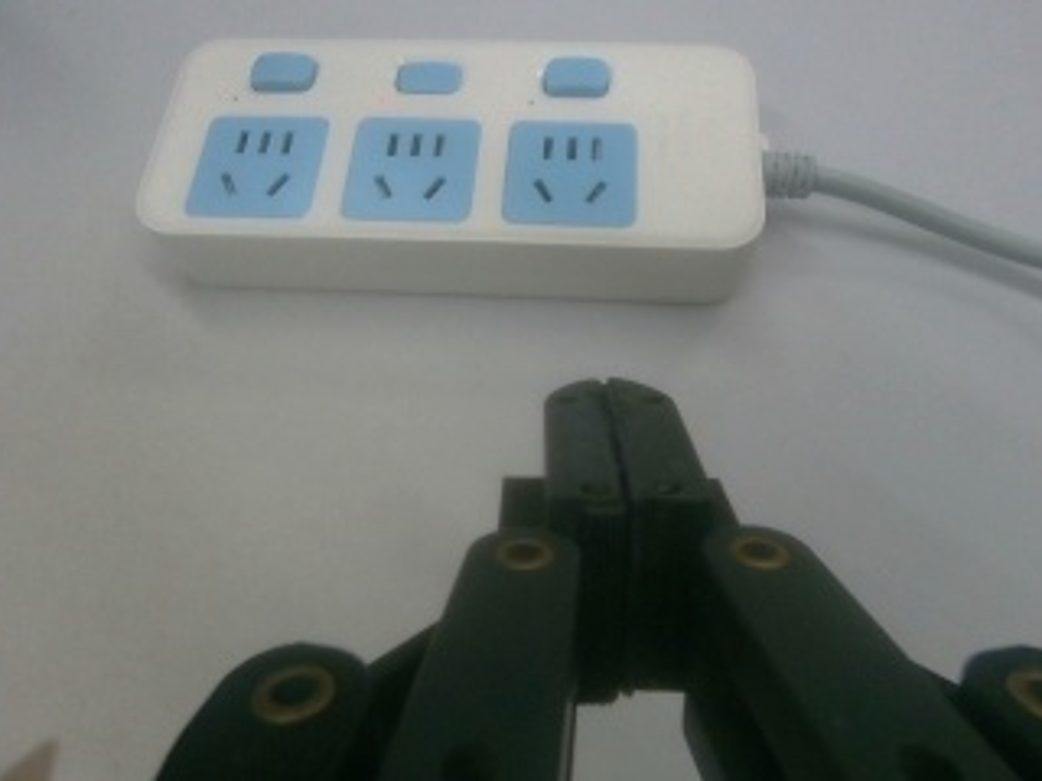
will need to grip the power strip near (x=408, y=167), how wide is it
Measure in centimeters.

approximately 7.3 centimeters

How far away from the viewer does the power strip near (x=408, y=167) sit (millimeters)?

approximately 188 millimeters

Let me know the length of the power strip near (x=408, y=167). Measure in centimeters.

approximately 16.4 centimeters

